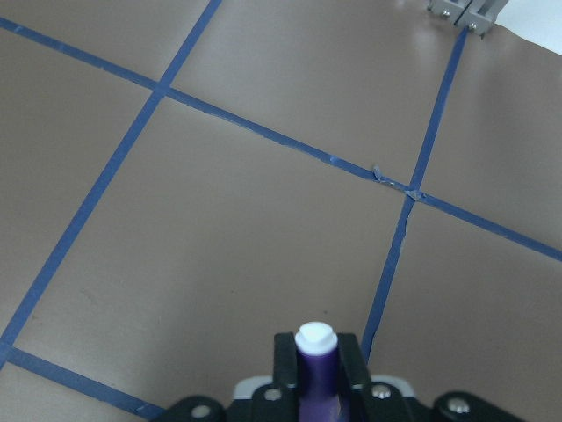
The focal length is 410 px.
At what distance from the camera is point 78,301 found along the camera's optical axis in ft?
0.98

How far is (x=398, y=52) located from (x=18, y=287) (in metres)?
0.40

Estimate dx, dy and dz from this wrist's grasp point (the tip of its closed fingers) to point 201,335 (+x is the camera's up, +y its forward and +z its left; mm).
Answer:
(-34, 144, 74)

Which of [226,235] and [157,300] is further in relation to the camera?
[226,235]

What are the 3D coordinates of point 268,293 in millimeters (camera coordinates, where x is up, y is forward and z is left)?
(-64, 321, 12)

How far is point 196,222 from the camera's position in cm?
33.2

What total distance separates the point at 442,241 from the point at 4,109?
0.39 m

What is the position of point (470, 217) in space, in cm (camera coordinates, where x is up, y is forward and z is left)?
(-0.4, 37.0, -17.0)

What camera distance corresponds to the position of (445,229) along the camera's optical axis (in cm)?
36.3

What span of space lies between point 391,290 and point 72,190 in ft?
0.89

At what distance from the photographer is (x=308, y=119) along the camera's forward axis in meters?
0.38

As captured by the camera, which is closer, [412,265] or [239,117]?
[412,265]

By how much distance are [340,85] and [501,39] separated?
205mm

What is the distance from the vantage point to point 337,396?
144mm

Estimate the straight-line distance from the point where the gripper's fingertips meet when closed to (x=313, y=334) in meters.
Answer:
0.03

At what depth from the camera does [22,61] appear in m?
0.36

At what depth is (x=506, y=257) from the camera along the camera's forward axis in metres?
0.36

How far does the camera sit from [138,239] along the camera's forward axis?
1.051 ft

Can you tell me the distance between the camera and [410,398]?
0.12 metres

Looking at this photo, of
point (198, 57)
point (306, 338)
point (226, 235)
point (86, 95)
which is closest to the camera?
point (306, 338)

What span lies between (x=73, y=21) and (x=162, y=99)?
0.12 meters

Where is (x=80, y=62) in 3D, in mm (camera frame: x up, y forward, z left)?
(134, 364, 182)

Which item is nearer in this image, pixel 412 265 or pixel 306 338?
pixel 306 338

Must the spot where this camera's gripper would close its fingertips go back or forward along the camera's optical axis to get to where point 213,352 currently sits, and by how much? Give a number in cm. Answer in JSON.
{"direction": "forward", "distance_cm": 14.1}

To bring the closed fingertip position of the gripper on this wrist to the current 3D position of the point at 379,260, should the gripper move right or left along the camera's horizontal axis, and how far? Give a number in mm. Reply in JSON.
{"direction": "right", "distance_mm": 69}

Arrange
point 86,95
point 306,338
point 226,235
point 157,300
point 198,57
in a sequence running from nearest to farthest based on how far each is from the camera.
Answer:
point 306,338, point 157,300, point 226,235, point 86,95, point 198,57

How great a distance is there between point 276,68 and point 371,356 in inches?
10.74
